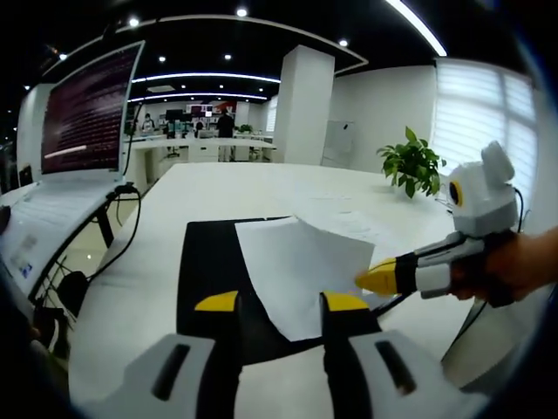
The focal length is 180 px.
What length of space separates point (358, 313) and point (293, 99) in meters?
3.00

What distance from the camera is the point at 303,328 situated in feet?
0.61

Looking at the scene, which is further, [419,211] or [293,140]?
[293,140]

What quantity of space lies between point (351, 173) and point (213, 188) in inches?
39.02

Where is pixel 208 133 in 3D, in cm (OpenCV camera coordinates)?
(-161.2, -169.8, 362.1)

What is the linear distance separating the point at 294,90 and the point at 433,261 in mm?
2999

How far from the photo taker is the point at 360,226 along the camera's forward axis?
439mm

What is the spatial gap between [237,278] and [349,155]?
3.50m

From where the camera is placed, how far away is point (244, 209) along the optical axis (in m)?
0.48

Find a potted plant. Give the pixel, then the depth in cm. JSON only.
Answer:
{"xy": [410, 161], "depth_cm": 74.2}

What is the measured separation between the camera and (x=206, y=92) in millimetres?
5359

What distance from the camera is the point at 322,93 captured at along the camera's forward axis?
2.59 m

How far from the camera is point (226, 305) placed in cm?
8.3

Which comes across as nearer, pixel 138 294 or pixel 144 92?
pixel 138 294

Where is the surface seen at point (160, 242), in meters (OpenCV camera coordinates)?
(-0.234, 0.064, 0.298)

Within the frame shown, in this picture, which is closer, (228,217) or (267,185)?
(228,217)

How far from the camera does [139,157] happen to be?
74.00 inches

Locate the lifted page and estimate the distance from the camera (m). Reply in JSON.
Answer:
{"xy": [296, 263], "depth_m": 0.298}

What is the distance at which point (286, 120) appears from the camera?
2.71 m
